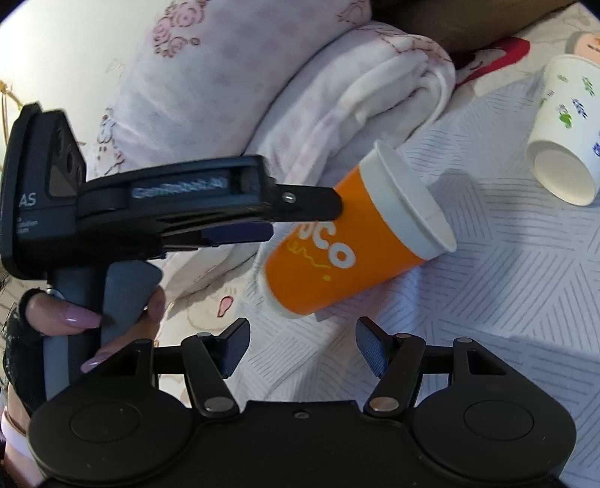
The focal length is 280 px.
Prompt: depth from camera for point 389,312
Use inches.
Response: Point 389,312 sits about 7.0 inches away.

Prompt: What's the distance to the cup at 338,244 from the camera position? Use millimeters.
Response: Roughly 161 millimeters from the viewpoint.

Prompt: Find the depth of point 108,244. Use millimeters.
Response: About 110 millimeters from the camera.

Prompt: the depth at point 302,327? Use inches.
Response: 9.4 inches or so.

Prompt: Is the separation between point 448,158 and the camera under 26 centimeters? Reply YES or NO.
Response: YES

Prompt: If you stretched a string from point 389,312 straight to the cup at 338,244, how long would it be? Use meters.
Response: Approximately 0.060 meters.

